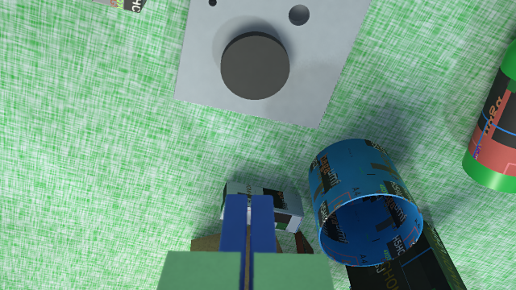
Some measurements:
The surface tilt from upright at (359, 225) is 2°.
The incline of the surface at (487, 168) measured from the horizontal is 54°.
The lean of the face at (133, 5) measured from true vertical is 90°.
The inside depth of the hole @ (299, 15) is 9 millimetres.
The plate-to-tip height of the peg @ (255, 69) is 8 millimetres.
